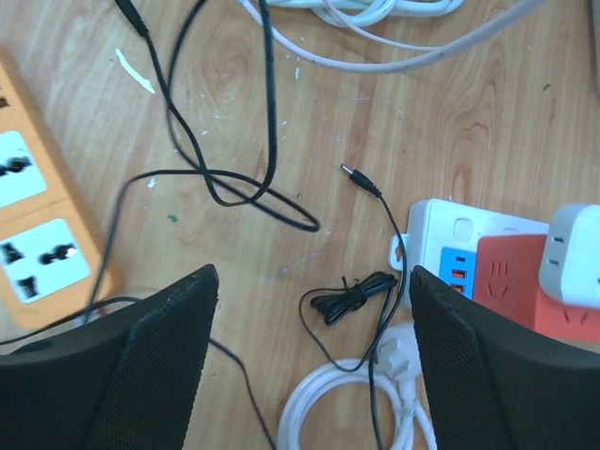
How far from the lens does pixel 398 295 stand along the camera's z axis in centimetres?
28.6

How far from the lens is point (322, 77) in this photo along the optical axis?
29.2 centimetres

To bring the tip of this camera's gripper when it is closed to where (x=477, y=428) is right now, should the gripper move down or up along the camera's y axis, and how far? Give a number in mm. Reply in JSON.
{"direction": "down", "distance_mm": 23}

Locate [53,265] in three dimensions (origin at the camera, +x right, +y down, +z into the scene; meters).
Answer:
(-0.126, 0.021, 0.215)

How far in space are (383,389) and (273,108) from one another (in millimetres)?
209

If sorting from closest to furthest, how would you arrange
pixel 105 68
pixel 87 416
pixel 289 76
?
pixel 87 416
pixel 105 68
pixel 289 76

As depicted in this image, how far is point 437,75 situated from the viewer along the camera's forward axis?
1.038 ft

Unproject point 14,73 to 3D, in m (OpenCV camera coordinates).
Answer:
(-0.156, -0.083, 0.230)

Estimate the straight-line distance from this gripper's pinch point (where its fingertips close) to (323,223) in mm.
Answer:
138

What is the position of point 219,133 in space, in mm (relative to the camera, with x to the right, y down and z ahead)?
(-52, -61, 271)

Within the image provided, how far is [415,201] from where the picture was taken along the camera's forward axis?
30.4 cm

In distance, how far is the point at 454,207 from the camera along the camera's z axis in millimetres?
278

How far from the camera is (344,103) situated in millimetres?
295

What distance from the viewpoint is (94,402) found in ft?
0.25

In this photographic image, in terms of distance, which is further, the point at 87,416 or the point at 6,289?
the point at 6,289

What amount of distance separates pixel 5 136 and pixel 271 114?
15.0cm

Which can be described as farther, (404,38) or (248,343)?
(404,38)

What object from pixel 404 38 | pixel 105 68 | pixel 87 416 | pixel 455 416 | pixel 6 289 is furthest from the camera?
pixel 404 38

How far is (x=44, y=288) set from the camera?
21.4 centimetres

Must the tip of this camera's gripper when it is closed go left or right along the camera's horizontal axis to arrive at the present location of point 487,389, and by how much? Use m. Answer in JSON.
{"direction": "right", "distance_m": 0.031}

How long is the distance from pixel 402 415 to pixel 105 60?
0.991ft

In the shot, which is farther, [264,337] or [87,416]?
[264,337]

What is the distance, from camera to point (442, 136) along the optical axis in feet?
1.03

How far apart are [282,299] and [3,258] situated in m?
0.15

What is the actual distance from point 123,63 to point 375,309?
0.23 meters

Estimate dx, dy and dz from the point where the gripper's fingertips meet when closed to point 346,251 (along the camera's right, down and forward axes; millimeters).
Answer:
(29, 0, 138)

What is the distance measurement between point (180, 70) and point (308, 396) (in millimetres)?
228
